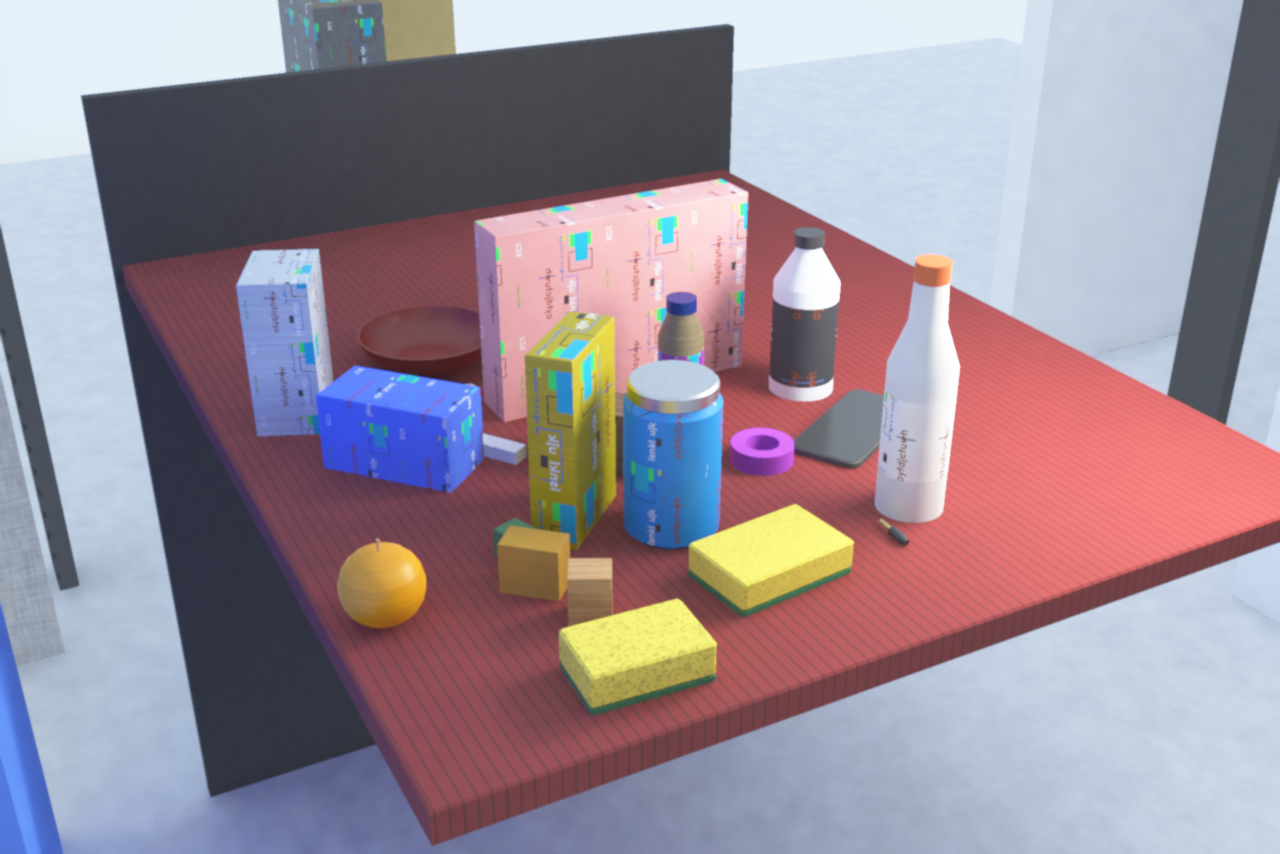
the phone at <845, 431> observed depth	136 centimetres.
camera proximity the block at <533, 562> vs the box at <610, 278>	The block.
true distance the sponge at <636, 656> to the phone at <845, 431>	44 centimetres.
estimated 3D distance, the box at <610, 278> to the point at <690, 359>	12 centimetres.
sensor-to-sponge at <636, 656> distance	99 centimetres.
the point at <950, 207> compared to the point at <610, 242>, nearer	The point at <610, 242>.
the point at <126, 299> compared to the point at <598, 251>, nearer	The point at <598, 251>.
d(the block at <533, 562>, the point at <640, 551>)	11 centimetres.
